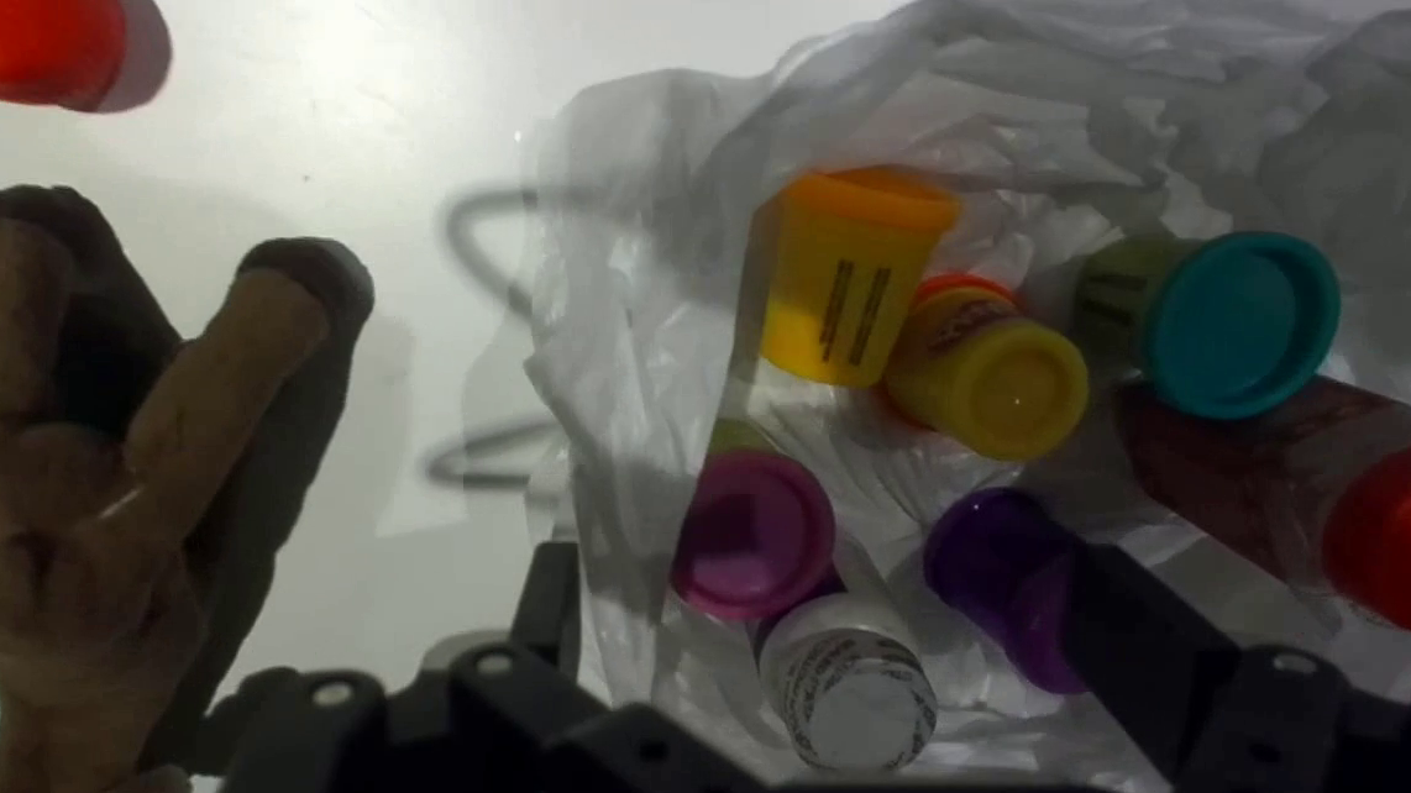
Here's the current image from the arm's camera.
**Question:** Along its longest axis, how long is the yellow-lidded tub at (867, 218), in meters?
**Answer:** 0.06 m.

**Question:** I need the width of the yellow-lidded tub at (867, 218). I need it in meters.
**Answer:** 0.04 m.

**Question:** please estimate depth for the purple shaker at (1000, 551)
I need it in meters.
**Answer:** 0.29 m.

